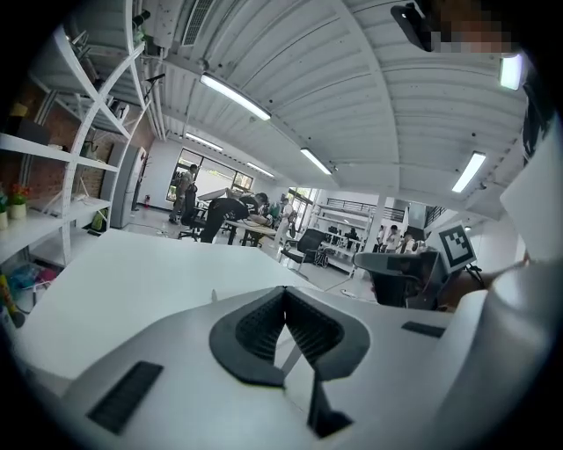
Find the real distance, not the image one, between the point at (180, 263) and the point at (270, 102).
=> The distance is about 2763 mm.
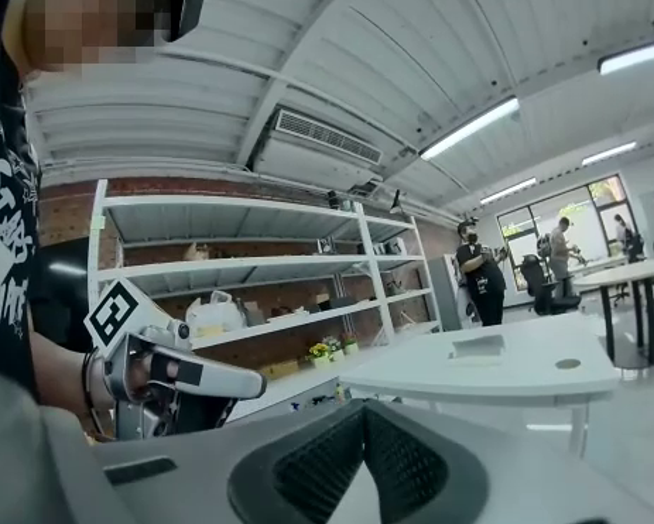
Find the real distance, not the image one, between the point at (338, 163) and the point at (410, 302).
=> The distance is about 2311 mm.
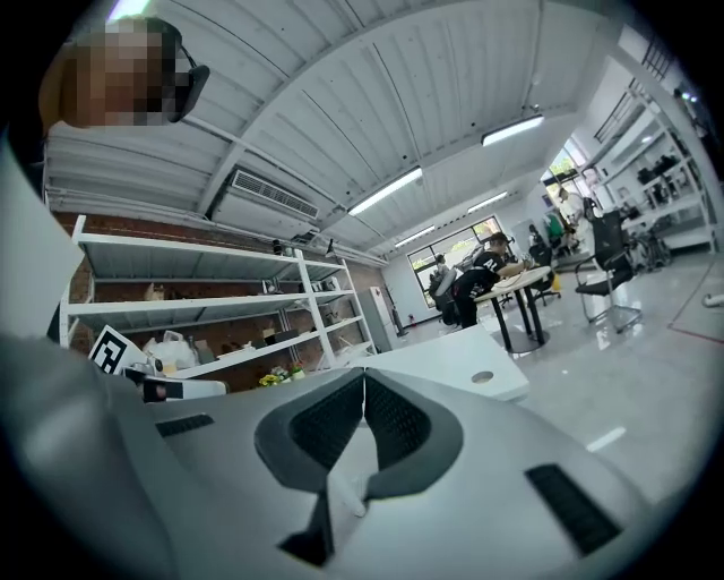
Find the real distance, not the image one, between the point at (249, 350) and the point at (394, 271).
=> The distance is about 5391 mm.
